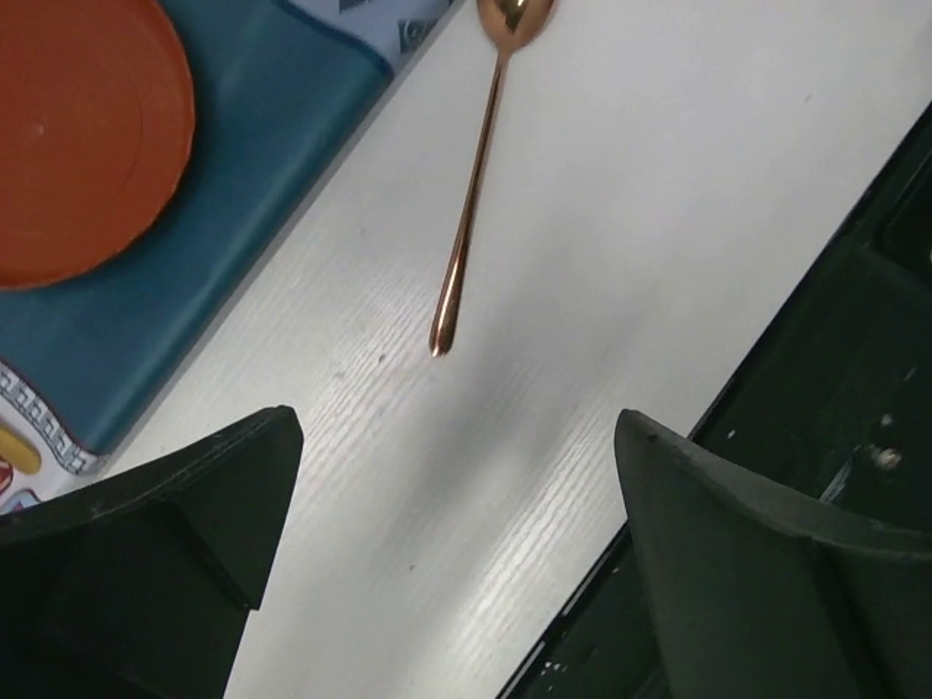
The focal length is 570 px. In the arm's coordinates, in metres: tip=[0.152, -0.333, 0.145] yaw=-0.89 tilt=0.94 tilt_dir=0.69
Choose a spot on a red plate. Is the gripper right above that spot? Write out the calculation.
Red plate: at (95, 76)
Where the gripper would land: (469, 402)
Error right in the picture ≈ -0.188 m
Error up in the picture ≈ 0.162 m
Picture right, in the arm's axes = (cos(yaw), sin(yaw)) = (cos(-0.89), sin(-0.89)) = (0.629, -0.777)
Picture up, in the arm's axes = (-sin(yaw), cos(yaw)) = (0.777, 0.629)
Move = error right · picture right + error up · picture up = -0.188 · (0.629, -0.777) + 0.162 · (0.777, 0.629) = (0.008, 0.248) m
Goal = tip + move = (0.152, -0.333) + (0.008, 0.248) = (0.160, -0.085) m
Distance to move = √(0.008² + 0.248²) = 0.248 m
Lined up (within 0.02 m)? 0.248 ≥ 0.02, so no
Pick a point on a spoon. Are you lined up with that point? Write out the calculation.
Spoon: at (513, 22)
Where the gripper would land: (469, 402)
Error right in the picture ≈ 0.021 m
Error up in the picture ≈ 0.183 m
Picture right, in the arm's axes = (cos(yaw), sin(yaw)) = (cos(-0.89), sin(-0.89)) = (0.629, -0.777)
Picture up, in the arm's axes = (-sin(yaw), cos(yaw)) = (0.777, 0.629)
Move = error right · picture right + error up · picture up = 0.021 · (0.629, -0.777) + 0.183 · (0.777, 0.629) = (0.155, 0.099) m
Goal = tip + move = (0.152, -0.333) + (0.155, 0.099) = (0.307, -0.234) m
Distance to move = √(0.155² + 0.099²) = 0.184 m
Lined up (within 0.02 m)? 0.184 ≥ 0.02, so no
